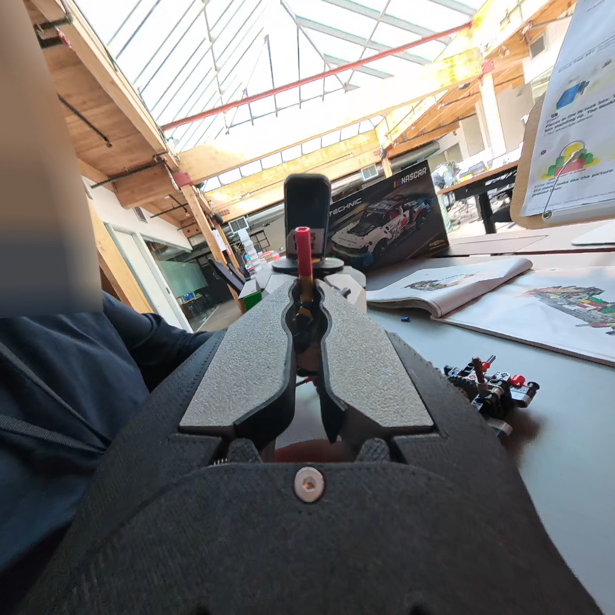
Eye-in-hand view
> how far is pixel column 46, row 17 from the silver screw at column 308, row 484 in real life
approx 350.6 centimeters
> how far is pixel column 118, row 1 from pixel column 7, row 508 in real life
approx 541.2 centimeters
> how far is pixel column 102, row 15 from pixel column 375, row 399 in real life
approx 540.7 centimeters
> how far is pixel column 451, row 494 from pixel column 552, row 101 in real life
approx 64.3 centimeters
